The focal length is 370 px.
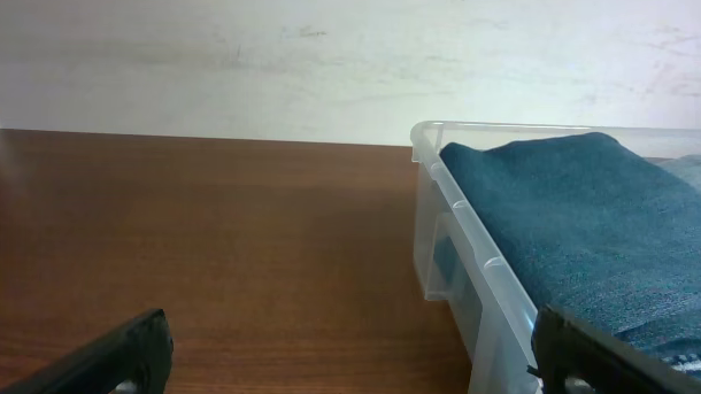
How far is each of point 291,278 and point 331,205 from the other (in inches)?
5.28

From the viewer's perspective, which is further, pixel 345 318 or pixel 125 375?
pixel 345 318

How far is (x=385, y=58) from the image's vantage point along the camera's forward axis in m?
0.567

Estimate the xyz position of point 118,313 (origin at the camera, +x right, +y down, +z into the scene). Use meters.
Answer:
(-0.188, 0.094, 0.303)

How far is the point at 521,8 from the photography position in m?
0.536

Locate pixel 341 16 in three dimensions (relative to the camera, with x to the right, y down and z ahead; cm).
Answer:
(-1.2, -26.2, 53.8)

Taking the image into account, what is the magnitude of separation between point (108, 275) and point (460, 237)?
0.313 m

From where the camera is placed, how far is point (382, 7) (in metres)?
0.533

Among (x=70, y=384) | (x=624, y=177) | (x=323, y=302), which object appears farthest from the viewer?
(x=323, y=302)

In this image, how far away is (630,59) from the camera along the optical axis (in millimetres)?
572

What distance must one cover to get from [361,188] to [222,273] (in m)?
0.218

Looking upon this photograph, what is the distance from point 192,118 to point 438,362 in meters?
0.522

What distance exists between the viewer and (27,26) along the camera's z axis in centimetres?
53.5

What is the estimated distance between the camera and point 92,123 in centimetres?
60.4

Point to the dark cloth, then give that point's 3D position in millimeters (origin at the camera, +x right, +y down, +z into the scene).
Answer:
[584, 217], at (149, 13, 234)

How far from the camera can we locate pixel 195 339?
0.286 m

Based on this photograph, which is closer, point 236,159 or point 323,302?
point 323,302

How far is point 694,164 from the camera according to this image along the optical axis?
37.3 cm
